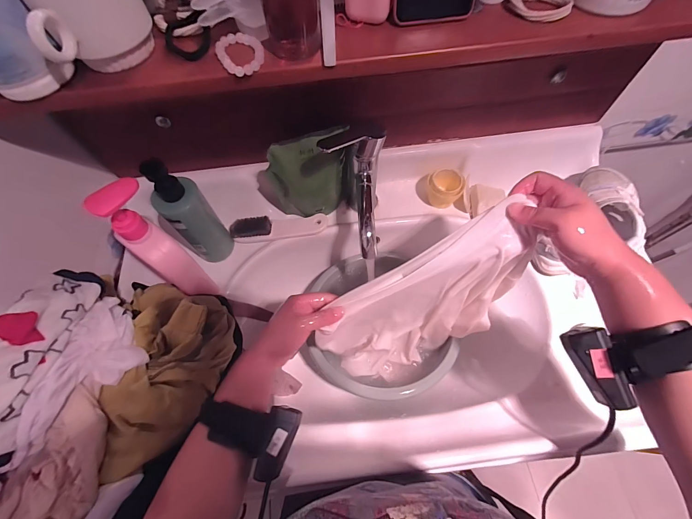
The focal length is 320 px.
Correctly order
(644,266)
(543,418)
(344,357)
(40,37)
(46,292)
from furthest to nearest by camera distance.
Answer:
1. (344,357)
2. (543,418)
3. (46,292)
4. (644,266)
5. (40,37)

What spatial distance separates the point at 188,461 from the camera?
306 millimetres

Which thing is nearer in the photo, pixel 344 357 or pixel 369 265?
pixel 369 265

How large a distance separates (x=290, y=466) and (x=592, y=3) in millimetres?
570

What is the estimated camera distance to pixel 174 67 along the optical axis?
0.961 feet

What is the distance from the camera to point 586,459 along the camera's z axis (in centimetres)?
100.1

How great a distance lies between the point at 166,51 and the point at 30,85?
0.115 metres

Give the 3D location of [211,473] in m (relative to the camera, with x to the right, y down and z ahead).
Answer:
(-0.131, 0.209, 0.309)

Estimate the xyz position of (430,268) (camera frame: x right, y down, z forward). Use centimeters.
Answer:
(9.7, 1.0, 36.2)

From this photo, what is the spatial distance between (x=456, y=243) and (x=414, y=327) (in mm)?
203

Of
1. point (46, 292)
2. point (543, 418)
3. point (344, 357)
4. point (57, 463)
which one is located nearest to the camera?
point (57, 463)

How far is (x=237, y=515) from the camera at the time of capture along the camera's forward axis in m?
0.312

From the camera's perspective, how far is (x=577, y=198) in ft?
0.945

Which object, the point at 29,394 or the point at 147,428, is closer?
the point at 29,394

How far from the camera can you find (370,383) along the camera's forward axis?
1.735ft

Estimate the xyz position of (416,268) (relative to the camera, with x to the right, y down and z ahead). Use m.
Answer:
(0.080, 0.011, 0.363)

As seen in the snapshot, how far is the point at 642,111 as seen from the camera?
0.521 m

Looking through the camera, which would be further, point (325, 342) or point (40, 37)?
point (325, 342)

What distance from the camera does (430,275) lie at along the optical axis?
1.210 ft

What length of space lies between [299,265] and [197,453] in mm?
337

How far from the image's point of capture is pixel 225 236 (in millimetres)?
534

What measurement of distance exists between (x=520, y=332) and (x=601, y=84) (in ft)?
1.279

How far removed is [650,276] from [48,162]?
660 mm
